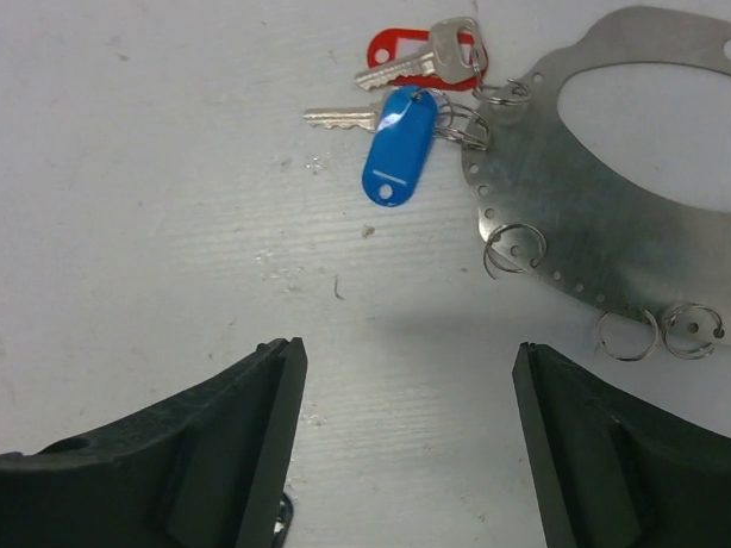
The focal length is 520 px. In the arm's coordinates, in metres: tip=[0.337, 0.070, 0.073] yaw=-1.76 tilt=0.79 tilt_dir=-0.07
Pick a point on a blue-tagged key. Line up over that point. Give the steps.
Blue-tagged key: at (401, 147)
Spot straight below the gripper: (430, 313)
Gap right in the image ~ -0.012 m
Gap up in the image ~ 0.069 m
Image right, in the arm's axes = (cos(yaw), sin(yaw)) = (cos(-1.76), sin(-1.76)) = (-0.188, -0.982)
Image up, in the arm's axes = (-sin(yaw), cos(yaw)) = (0.982, -0.188)
Move = gap right * image right + gap up * image up = -0.012 * (-0.188, -0.982) + 0.069 * (0.982, -0.188) = (0.070, -0.001) m
New position = tip + move = (0.337, 0.070) + (0.070, -0.001) = (0.407, 0.069) m
Length of the move = sqrt(0.070**2 + (-0.001)**2) = 0.070 m
Lined up already (within 0.02 m)? 0.070 >= 0.02, so no
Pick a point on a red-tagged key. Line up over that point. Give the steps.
Red-tagged key: at (401, 49)
Spot straight below the gripper: (430, 313)
Gap right in the image ~ -0.013 m
Gap up in the image ~ 0.109 m
Image right, in the arm's axes = (cos(yaw), sin(yaw)) = (cos(-1.76), sin(-1.76)) = (-0.188, -0.982)
Image up, in the arm's axes = (-sin(yaw), cos(yaw)) = (0.982, -0.188)
Move = gap right * image right + gap up * image up = -0.013 * (-0.188, -0.982) + 0.109 * (0.982, -0.188) = (0.109, -0.008) m
New position = tip + move = (0.337, 0.070) + (0.109, -0.008) = (0.446, 0.062) m
Length of the move = sqrt(0.109**2 + (-0.008)**2) = 0.109 m
Lined up already (within 0.02 m)? 0.109 >= 0.02, so no
